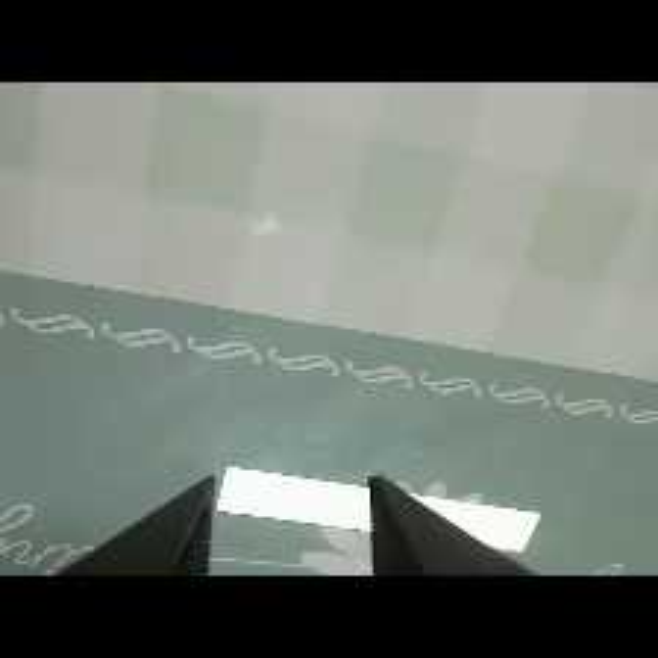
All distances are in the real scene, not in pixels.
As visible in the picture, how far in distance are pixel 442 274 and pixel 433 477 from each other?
11.0 centimetres

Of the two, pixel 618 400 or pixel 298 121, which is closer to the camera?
pixel 298 121

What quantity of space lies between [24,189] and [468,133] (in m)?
0.177

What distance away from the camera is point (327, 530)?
0.353 meters

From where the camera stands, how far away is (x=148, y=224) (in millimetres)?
272

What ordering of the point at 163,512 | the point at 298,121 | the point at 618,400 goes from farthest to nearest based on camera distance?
1. the point at 618,400
2. the point at 298,121
3. the point at 163,512

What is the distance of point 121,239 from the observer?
273 millimetres

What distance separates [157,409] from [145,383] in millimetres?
15

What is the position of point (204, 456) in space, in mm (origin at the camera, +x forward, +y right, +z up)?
(324, -39, -44)

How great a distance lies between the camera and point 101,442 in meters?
0.313

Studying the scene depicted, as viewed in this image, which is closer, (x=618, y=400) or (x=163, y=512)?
(x=163, y=512)

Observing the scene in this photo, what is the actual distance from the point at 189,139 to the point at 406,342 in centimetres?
13.1

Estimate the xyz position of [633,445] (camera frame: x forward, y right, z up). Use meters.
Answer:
(0.355, 0.182, -0.041)

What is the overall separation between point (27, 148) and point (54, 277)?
0.168ft

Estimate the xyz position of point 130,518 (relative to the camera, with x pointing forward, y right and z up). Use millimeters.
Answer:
(331, -76, -75)

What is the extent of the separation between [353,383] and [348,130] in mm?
114

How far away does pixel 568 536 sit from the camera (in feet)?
1.235

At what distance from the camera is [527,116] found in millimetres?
272

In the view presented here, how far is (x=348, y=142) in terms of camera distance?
0.879ft

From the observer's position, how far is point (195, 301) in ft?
0.949

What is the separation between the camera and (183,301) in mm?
289

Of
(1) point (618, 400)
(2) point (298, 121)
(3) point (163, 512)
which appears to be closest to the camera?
(3) point (163, 512)
